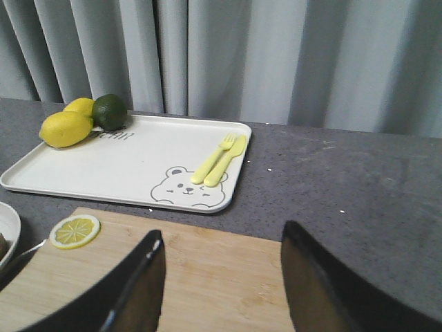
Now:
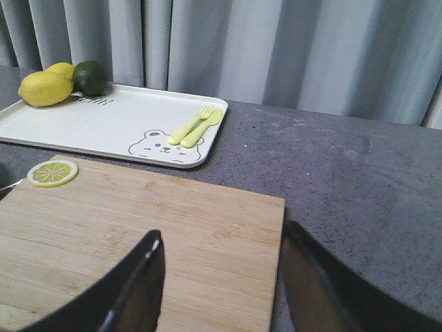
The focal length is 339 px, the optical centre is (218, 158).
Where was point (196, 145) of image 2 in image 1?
[220, 183]
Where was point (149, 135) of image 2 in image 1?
[171, 173]
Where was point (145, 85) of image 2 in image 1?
[165, 111]
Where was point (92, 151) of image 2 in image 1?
[114, 198]
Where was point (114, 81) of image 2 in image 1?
[134, 110]
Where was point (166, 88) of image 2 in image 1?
[186, 113]
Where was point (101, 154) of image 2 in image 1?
[123, 201]
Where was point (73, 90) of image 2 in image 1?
[93, 127]
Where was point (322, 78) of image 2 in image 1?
[350, 93]
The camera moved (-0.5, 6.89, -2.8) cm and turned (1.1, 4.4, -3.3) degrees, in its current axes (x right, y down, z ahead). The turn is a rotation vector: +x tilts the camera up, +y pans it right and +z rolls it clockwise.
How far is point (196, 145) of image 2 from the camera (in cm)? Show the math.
Match in image 1: (220, 183)
Lens distortion: small
Without the rotation = (220, 183) rotated by (-1.1, -4.4, 3.3) degrees = (192, 189)
Parallax in y = 189 - 145 = 44 px
Pixels from centre = 189 - 158 = 31 px
Depth = (focal length · move down - pixels from centre · move ahead) / parallax = (339 · 6.89 - 31 · (-2.8)) / 44 = (2335.71 - (-86.8)) / 44 = 2422.51 / 44 = 55.1 cm
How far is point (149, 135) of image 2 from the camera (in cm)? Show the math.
Match in image 1: (171, 173)
Lens distortion: small
Without the rotation = (171, 173) rotated by (-1.1, -4.4, 3.3) degrees = (143, 176)
Parallax in y = 176 - 135 = 41 px
Pixels from centre = 176 - 158 = 18 px
Depth = (focal length · move down - pixels from centre · move ahead) / parallax = (339 · 6.89 - 18 · (-2.8)) / 41 = (2335.71 - (-50.4)) / 41 = 2386.11 / 41 = 58.2 cm
